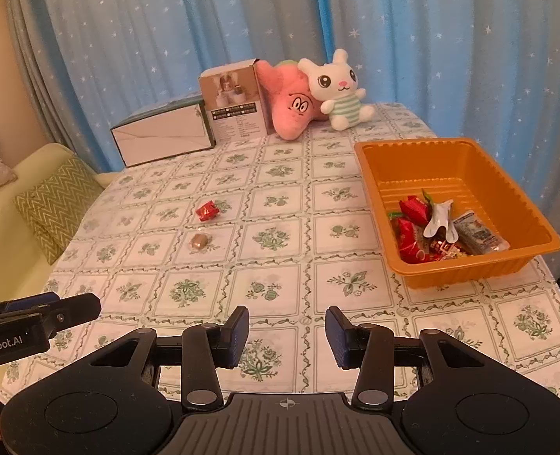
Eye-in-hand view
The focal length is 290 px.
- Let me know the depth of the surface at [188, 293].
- 34.6 centimeters.
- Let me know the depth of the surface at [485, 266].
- 24.6 centimeters.
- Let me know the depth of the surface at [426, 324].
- 25.3 centimeters.
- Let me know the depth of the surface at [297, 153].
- 57.0 centimeters.
